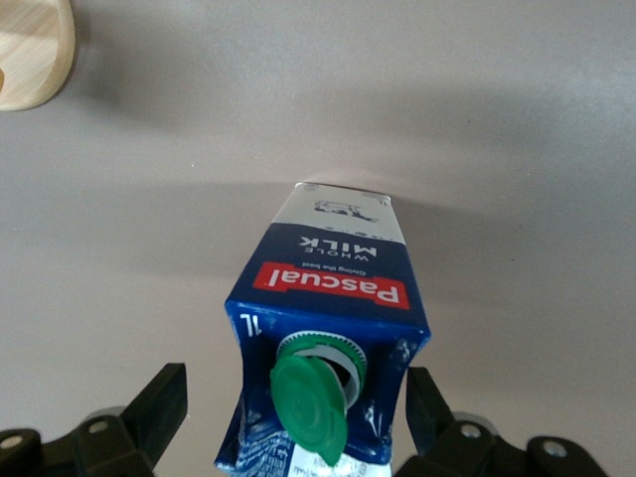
Q1. Can you tell if pixel (223, 422) is closer to the camera than pixel (347, 64)?
A1. nope

Q2. Can you tell if pixel (208, 435) is closer to the camera than pixel (299, 57)?
A2. nope

Q3. What's the range from the camera to pixel (525, 144)? Reply in plain English.
A3. That's 0.281 metres.

